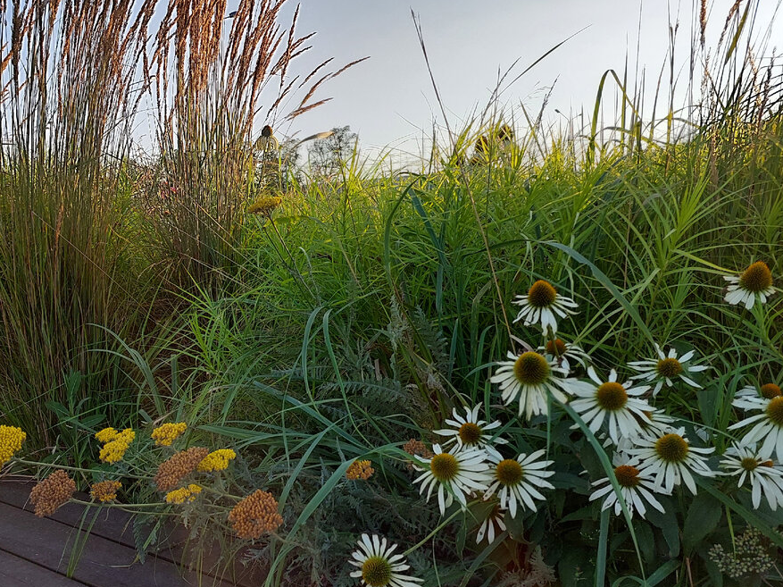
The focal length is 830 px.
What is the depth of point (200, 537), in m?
1.25
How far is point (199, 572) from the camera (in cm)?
122.2
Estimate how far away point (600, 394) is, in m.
0.89
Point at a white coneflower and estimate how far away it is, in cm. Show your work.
Position in the image: (667, 369)
Edges: (631, 368), (708, 368)
Size in the image = 708 - 631 = 77 px
Actual size ≈ 9.0 cm
Distance = focal length * actual size / size in the image = 830 * 9.0 / 77 = 97.0 cm
